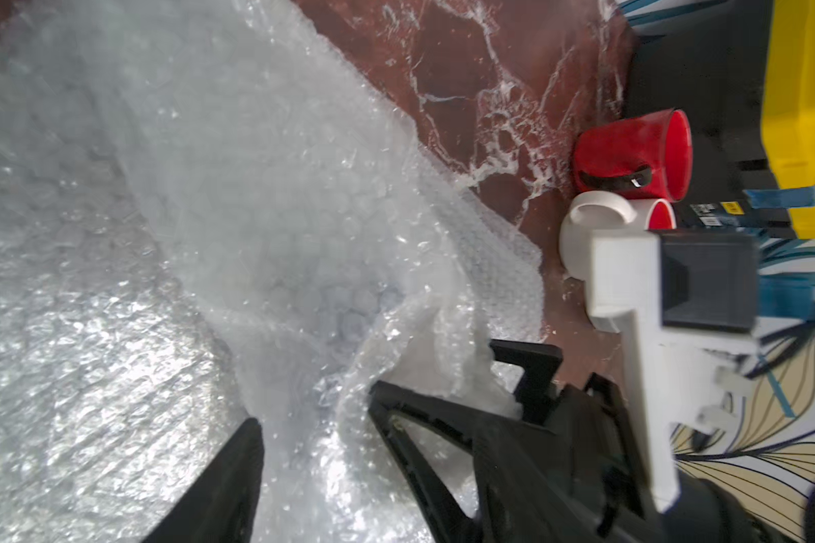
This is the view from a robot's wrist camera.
For the fingers to point straight at the red mug at <631, 155>, how much horizontal and vertical travel is needed (inches)? right 10.3, up 0.1
On which side, left or right, of the fingers is the white mug at <600, 208>? right
Teleop check — nudging the hand 5 inches forward, would it still be short of the red mug at <631, 155>? Yes.
Does the TCP fall short of the white mug at <600, 208> after 8 inches along its heading? Yes.
